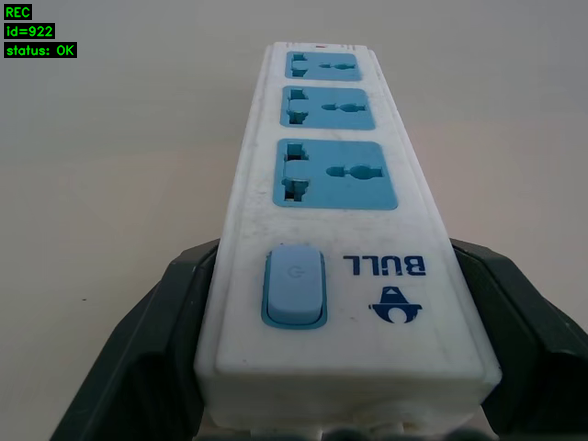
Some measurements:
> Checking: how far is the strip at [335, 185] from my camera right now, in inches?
3.8
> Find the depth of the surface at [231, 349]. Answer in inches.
2.5
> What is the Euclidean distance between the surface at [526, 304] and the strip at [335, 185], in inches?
2.0
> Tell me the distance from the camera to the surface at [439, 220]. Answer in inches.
3.4
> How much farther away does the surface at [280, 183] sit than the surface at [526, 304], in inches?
1.3
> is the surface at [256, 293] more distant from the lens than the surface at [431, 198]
nope
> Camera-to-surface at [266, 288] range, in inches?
2.8
